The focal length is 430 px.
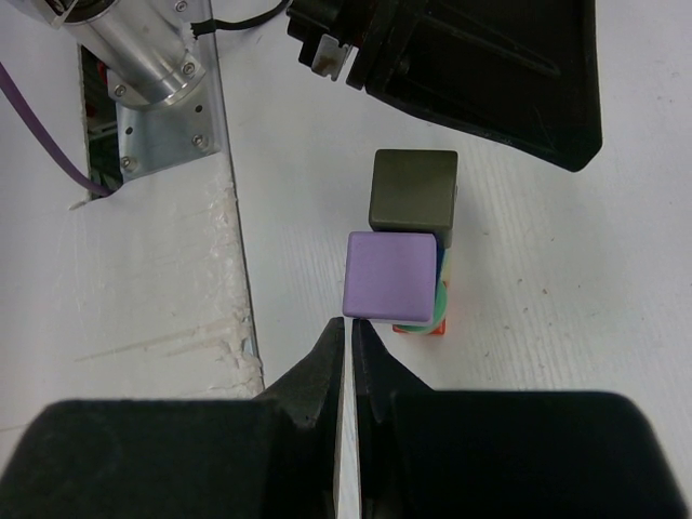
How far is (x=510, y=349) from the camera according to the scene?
254mm

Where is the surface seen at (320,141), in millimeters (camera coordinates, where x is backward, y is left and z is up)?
(-305, 24, 90)

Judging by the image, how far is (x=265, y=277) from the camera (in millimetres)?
292

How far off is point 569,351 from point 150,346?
271 mm

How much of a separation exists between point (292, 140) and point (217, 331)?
0.477 feet

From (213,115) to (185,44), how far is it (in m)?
0.06

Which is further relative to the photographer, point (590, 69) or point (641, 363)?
point (641, 363)

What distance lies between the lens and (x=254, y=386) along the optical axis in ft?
0.90

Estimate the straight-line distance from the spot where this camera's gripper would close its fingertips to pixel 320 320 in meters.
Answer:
0.13

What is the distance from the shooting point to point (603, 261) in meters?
0.25

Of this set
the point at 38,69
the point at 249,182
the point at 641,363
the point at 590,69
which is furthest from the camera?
the point at 38,69

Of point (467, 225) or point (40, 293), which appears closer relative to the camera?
point (467, 225)

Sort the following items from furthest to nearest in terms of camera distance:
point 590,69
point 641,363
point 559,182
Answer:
point 559,182 > point 641,363 > point 590,69

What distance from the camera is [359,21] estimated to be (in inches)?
4.40

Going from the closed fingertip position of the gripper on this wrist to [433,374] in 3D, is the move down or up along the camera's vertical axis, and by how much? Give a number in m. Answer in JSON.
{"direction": "down", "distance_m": 0.048}

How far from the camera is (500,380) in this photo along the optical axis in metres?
0.25

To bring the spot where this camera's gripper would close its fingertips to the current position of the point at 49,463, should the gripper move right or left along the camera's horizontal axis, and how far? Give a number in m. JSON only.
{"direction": "left", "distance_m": 0.021}

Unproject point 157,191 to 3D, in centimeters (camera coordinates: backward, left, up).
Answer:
(-31.8, 14.8, 5.6)

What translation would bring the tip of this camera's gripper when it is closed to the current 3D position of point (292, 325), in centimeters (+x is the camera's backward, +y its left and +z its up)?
(-13.2, 4.0, -2.2)

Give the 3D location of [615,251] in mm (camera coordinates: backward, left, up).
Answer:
(-254, -157, 9)

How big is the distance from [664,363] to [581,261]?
0.235 ft

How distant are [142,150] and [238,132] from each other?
3.03 inches

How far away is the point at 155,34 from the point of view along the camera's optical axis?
293mm

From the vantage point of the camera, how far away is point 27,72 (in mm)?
373

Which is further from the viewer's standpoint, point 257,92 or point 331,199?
point 257,92

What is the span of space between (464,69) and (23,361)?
1.197 ft

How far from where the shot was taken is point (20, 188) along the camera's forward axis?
1.149 ft
